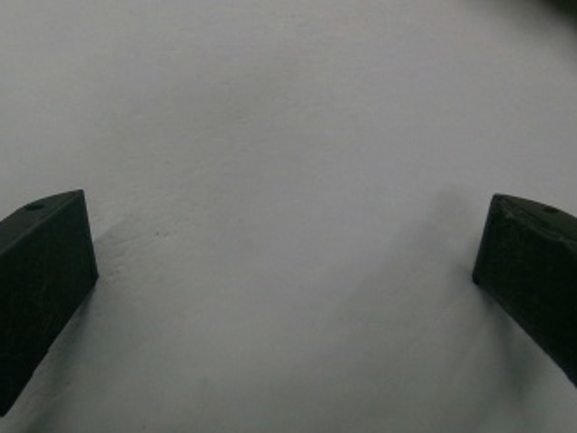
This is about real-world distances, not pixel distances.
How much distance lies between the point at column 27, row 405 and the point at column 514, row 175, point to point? 13.7 centimetres
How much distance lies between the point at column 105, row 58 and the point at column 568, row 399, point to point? 15.5 centimetres
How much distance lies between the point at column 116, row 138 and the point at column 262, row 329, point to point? 6.8 centimetres
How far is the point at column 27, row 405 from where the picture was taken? 8.0 centimetres
